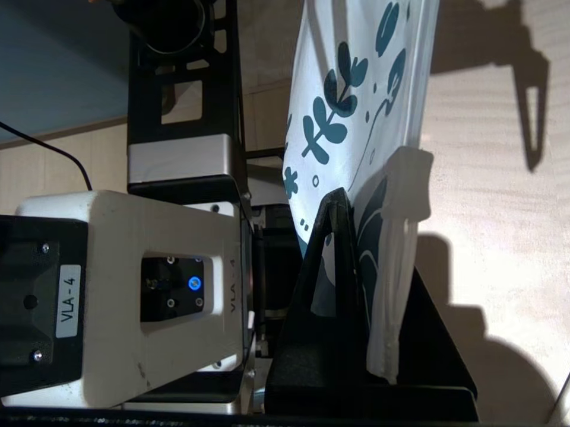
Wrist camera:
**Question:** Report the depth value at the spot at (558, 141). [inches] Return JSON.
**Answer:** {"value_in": 9.6}

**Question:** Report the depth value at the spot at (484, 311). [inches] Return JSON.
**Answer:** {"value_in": 9.6}

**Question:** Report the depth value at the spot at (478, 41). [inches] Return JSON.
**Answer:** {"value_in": 10.8}

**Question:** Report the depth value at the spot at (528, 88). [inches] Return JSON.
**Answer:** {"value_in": 10.0}

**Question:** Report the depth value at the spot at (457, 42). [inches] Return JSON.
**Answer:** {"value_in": 10.9}

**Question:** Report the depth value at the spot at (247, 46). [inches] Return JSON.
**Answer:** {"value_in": 51.0}

